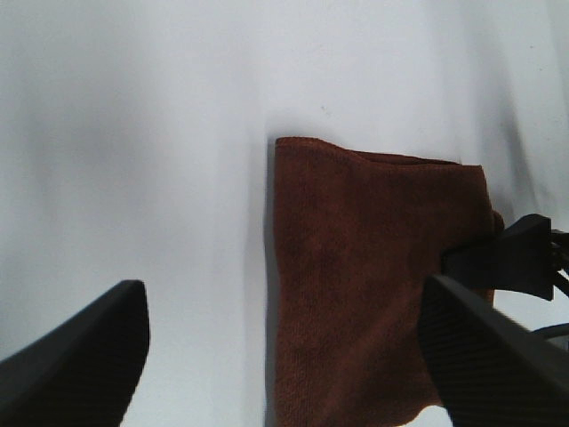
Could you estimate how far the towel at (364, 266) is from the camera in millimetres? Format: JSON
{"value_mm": 266}
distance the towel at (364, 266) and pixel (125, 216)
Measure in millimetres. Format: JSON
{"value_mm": 141}
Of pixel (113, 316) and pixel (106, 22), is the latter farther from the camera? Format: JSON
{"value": true}
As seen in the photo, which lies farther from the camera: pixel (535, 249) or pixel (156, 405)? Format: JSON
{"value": "pixel (535, 249)"}
